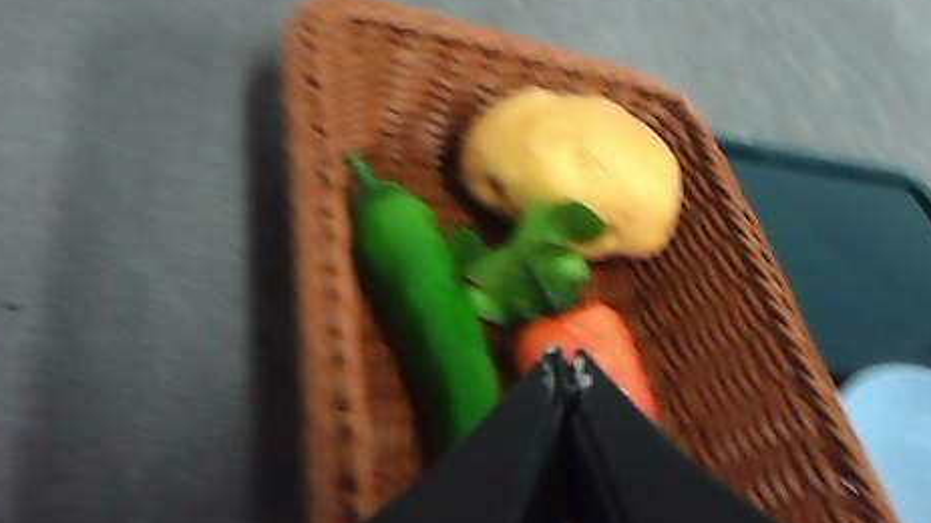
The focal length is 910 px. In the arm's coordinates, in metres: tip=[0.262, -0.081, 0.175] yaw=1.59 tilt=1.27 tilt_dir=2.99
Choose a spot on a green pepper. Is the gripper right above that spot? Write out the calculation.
Green pepper: at (425, 306)
Spot straight below the gripper: below the image
Gap right in the image ≈ 0.012 m
Gap up in the image ≈ 0.120 m
Image right, in the arm's axes = (cos(yaw), sin(yaw)) = (cos(1.59), sin(1.59)) = (-0.019, 1.000)
Image up, in the arm's axes = (-sin(yaw), cos(yaw)) = (-1.000, -0.019)
Move = gap right · image right + gap up · image up = 0.012 · (-0.019, 1.000) + 0.120 · (-1.000, -0.019) = (-0.120, 0.010) m
New position = tip + move = (0.262, -0.081) + (-0.120, 0.010) = (0.142, -0.071) m
Length of the move = √((-0.120)² + 0.010²) = 0.120 m
Lined up (within 0.02 m)? 0.120 ≥ 0.02, so no
